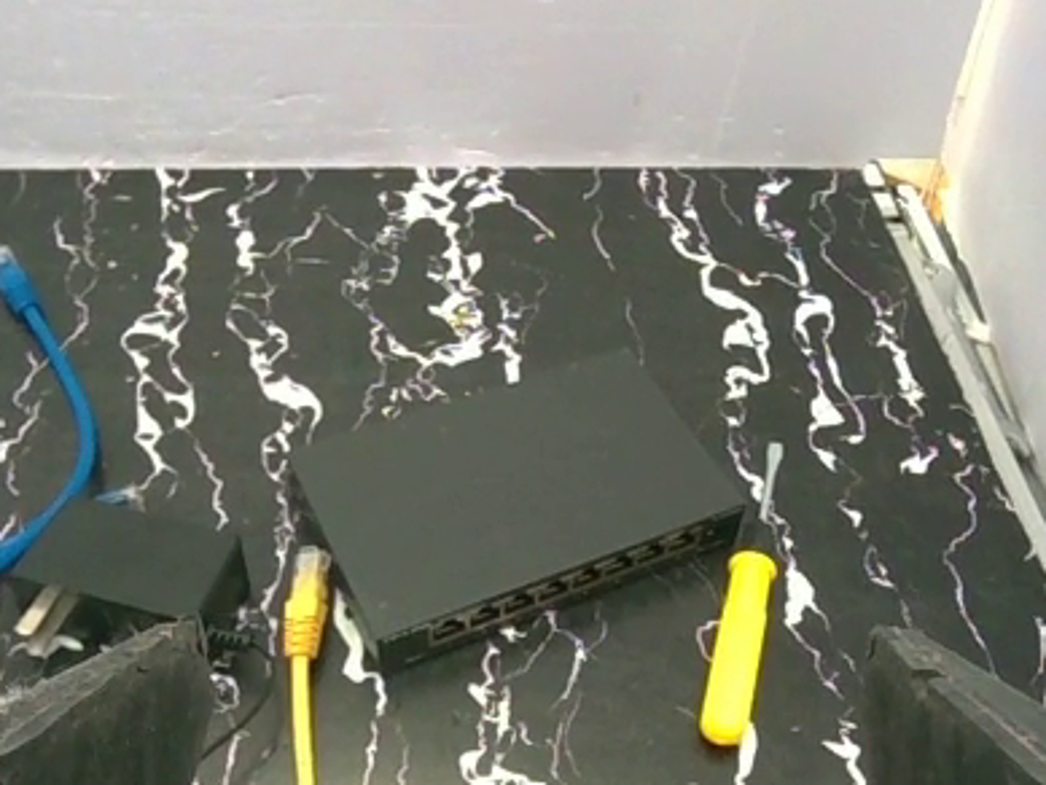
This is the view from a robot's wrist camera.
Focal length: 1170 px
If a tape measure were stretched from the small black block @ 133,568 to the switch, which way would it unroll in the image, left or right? right
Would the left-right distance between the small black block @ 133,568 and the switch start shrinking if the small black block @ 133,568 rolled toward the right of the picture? yes
